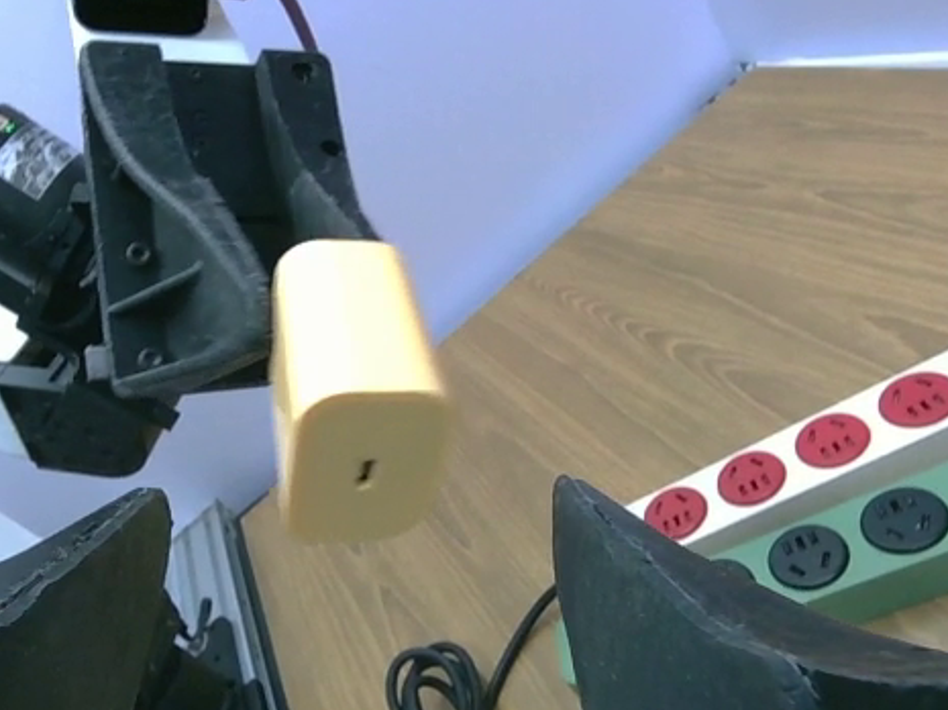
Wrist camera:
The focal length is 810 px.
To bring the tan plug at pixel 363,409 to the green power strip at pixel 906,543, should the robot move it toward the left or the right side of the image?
Right.

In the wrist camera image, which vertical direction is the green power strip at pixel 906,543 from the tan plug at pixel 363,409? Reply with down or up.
Down.

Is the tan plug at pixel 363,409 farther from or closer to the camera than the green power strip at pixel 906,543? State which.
Closer.

